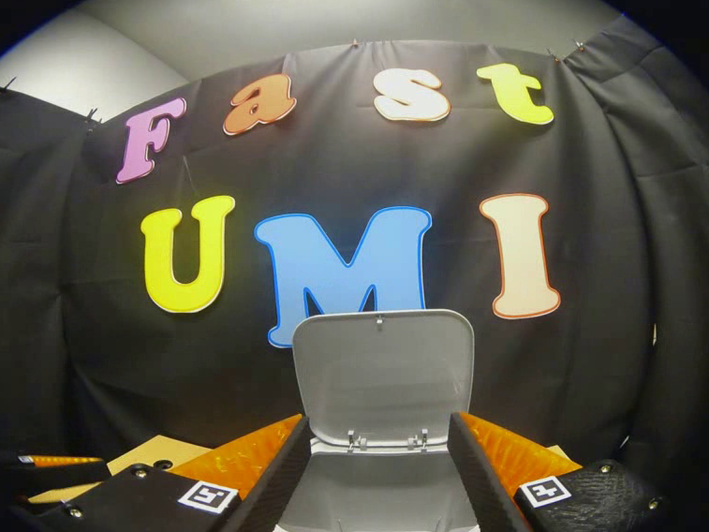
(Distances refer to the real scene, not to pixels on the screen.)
- how far away is point column 291, row 192 from point column 364, row 199
- 14.8 centimeters
- Compare the depth of point column 329, row 390 and point column 381, row 231; which is closer to the camera?
- Point column 329, row 390
- How far off is point column 309, row 170 from point column 431, row 81?
- 39.8 centimeters
- From this vantage point, how far off is point column 431, row 81?
- 58.6 centimeters
- Estimate depth: point column 309, row 170.
- 58.5 centimeters
